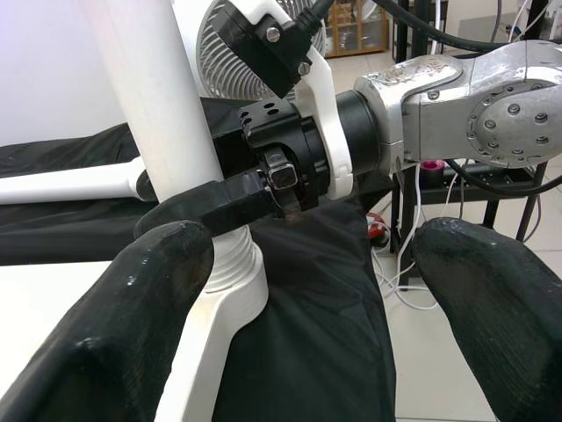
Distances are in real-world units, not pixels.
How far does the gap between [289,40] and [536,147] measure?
0.124 meters

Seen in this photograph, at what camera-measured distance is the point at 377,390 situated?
0.639ft

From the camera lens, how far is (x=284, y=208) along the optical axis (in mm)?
171

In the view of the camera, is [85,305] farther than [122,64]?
No

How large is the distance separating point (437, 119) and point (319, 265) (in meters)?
0.150

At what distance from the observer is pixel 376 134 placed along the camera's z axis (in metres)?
0.179

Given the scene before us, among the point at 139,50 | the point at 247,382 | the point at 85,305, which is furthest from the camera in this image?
the point at 247,382

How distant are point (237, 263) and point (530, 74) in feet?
0.563

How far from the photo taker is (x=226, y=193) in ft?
0.529

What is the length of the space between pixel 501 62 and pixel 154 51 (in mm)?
155

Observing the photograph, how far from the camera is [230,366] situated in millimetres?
222

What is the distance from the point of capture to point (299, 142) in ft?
0.547

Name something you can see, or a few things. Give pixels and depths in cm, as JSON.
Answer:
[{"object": "corner socket", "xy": [230, 280], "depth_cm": 21.3}]

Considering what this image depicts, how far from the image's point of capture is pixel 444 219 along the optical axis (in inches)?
3.74

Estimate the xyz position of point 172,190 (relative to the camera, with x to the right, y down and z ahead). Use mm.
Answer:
(-54, -11, 172)

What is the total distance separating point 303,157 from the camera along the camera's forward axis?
16.7cm

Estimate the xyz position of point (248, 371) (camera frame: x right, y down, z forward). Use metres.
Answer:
(-0.021, 0.096, 0.217)

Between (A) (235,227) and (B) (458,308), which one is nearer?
(B) (458,308)
